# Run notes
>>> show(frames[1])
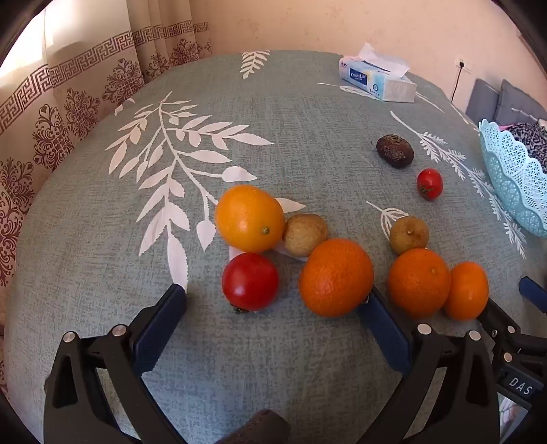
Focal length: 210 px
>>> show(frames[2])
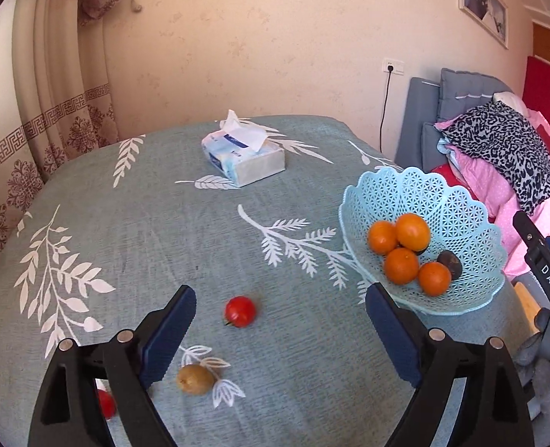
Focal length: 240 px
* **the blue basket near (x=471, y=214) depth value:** 24 cm
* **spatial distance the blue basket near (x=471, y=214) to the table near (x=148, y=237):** 43 cm
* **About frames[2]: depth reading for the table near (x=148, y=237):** 28 cm
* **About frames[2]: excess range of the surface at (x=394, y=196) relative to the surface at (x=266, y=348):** 11 cm
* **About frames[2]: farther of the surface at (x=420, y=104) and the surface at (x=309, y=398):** The surface at (x=420, y=104)
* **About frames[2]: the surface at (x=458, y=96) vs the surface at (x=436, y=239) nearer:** The surface at (x=436, y=239)
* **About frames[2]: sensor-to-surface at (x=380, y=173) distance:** 29 cm
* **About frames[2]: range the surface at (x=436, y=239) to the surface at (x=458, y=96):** 145 cm
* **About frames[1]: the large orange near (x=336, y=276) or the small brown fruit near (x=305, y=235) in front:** The large orange
